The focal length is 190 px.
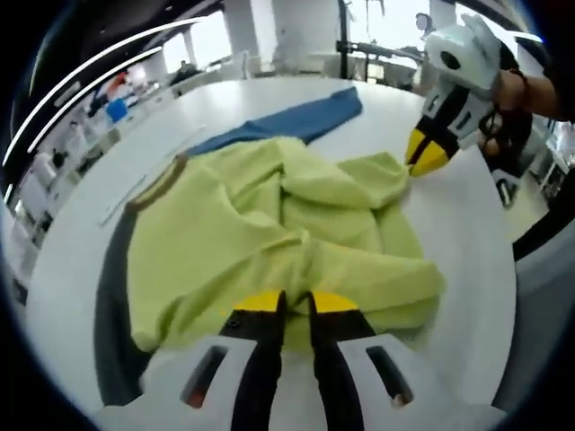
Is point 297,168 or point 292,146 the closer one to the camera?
point 297,168

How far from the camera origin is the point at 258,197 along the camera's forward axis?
0.184 metres

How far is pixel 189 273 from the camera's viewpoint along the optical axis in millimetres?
142

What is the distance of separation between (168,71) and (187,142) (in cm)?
548.0

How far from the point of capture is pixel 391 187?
7.02 inches

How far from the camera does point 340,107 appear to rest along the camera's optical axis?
0.336 m

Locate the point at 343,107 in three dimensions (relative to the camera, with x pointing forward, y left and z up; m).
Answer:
(0.334, -0.098, 0.208)

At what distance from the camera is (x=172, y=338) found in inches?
4.04

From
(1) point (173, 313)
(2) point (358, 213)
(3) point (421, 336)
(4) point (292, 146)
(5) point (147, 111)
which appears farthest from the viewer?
(5) point (147, 111)

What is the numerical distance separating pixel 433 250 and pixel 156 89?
18.136 feet

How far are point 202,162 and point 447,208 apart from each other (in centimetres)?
32.0

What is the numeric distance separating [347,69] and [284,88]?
45.0 centimetres

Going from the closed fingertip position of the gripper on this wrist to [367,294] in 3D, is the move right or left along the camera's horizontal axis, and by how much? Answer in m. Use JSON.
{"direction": "right", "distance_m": 0.050}

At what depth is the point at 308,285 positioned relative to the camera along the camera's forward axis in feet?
0.401

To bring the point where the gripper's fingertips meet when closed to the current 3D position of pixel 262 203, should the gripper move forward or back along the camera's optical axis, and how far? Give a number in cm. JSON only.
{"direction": "forward", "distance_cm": 5.4}

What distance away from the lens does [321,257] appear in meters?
0.135

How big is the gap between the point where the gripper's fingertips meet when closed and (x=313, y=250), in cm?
3.0

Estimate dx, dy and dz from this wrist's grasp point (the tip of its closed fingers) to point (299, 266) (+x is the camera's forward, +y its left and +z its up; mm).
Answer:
(5, -6, 12)

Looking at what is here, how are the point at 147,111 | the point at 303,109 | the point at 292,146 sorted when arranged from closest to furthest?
the point at 292,146 → the point at 303,109 → the point at 147,111

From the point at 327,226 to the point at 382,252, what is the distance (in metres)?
0.051

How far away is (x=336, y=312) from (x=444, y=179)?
0.729 feet

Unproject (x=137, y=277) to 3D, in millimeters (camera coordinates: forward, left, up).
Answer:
(138, 162, -68)

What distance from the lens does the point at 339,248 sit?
0.139 meters

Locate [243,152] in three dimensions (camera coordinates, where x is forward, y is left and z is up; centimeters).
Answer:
(24.4, 7.0, 8.0)

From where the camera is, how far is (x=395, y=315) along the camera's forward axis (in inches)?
3.94

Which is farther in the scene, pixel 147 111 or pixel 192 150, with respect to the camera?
pixel 147 111

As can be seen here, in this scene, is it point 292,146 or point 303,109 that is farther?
point 303,109
